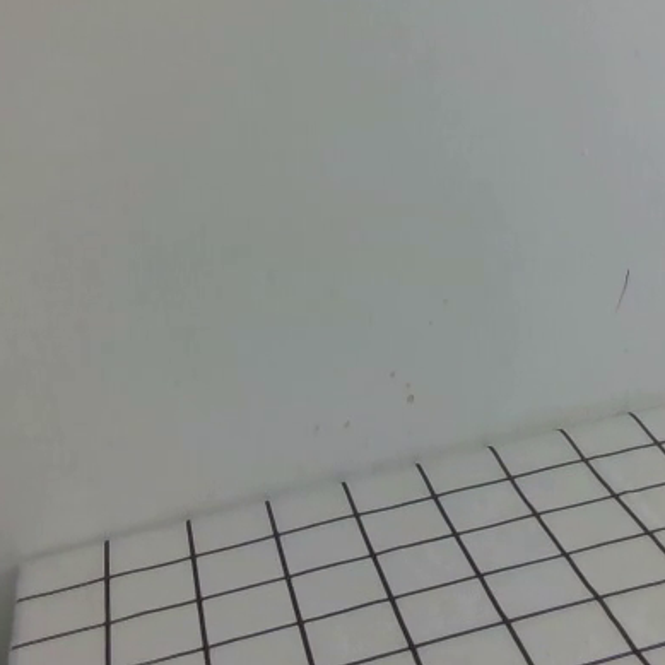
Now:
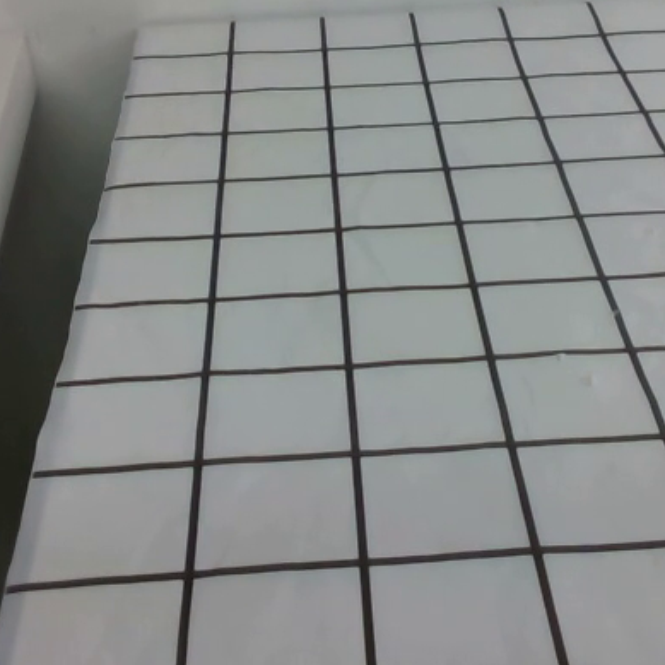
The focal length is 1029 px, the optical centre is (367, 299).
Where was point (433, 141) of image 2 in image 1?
[300, 644]
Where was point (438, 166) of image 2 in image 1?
out of view
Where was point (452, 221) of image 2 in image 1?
out of view
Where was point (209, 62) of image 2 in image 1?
[87, 592]
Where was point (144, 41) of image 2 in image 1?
[26, 579]
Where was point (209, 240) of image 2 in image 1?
out of view
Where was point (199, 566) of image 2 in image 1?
out of view
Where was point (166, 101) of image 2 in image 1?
[50, 645]
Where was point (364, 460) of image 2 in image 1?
out of view
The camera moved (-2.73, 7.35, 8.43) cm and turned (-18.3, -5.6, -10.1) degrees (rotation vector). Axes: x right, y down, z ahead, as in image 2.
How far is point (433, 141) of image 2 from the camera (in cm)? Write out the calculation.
Match in image 1: (300, 644)
Lens distortion: small
Corrected for the turn = (300, 644) rotated by (18.3, 5.6, 10.1) degrees = (374, 297)
Disparity in y = 297 − 141 = 156 px
Pixels from centre = 297 − 299 = -2 px
Depth = (focal length × move down − pixels from centre × move ahead) ÷ disparity = (1029 × 7.35 − (-2) × 8.43) ÷ 156 = (7563.15 − (-16.86)) ÷ 156 = 7580.01 ÷ 156 = 48.6 cm
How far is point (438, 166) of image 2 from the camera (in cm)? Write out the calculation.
Match in image 1: out of view, so can't triangulate
Depth ≈ 47.8 cm
